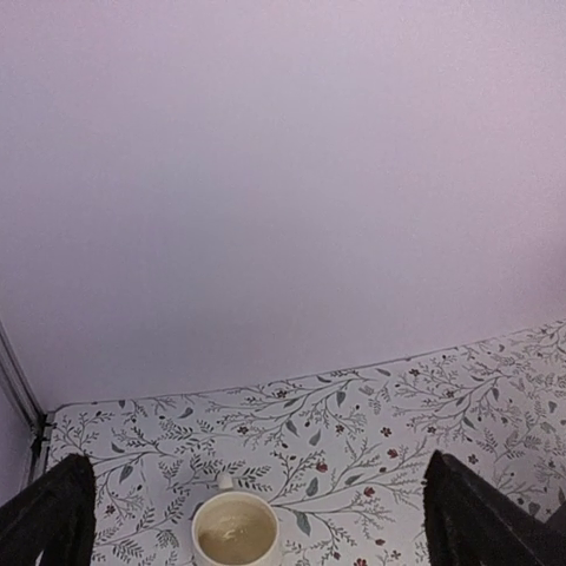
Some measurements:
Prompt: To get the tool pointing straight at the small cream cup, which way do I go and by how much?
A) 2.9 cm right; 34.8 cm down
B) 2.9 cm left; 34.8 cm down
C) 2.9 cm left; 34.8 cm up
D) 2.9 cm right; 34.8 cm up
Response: B

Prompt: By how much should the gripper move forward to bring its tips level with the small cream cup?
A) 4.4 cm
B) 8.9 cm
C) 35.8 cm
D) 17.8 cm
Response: D

